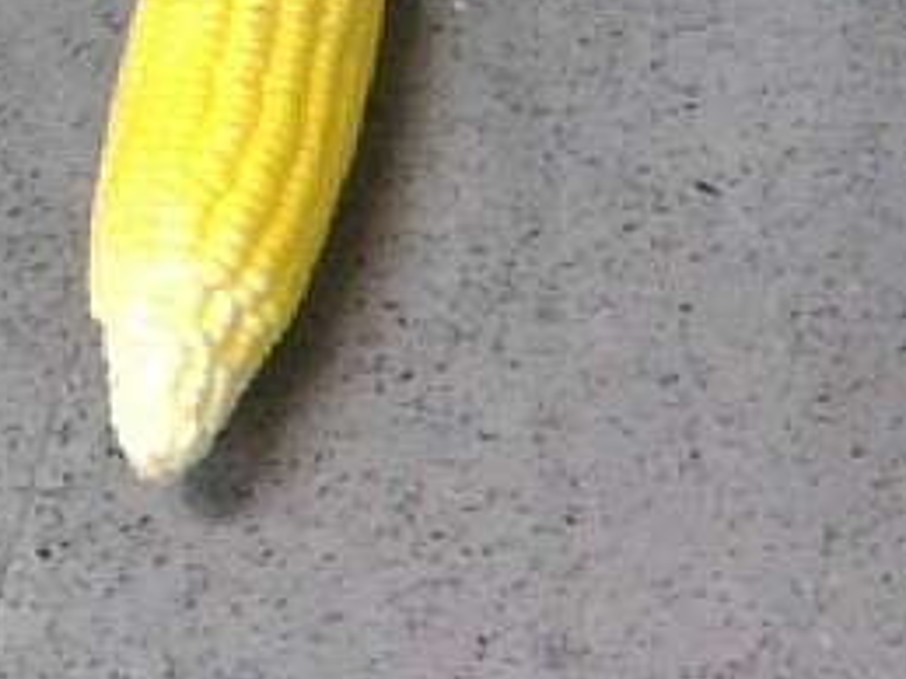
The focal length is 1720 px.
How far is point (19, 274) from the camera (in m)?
0.355
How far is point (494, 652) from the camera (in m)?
0.301
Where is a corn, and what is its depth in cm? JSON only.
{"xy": [250, 61], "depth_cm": 32.5}
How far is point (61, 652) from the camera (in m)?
0.305
